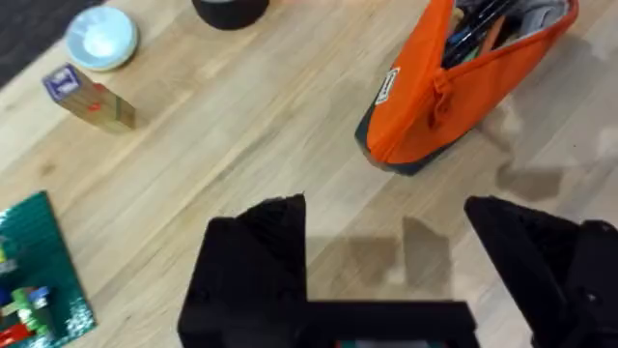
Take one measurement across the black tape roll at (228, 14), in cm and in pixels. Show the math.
Actual size ~ 7.2 cm
Opposite edges: (199, 14), (262, 14)
Size in the image = 262 - 199 = 63 px
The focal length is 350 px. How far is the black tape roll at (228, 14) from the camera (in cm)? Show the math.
Depth = focal length * actual size / size in the image = 350 * 7.2 / 63 = 40.0 cm
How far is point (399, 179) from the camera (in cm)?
36.6
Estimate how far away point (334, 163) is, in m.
0.374
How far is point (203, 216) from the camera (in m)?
0.370
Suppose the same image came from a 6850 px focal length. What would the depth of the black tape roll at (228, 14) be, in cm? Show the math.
Depth = focal length * actual size / size in the image = 6850 * 7.2 / 63 = 782.9 cm
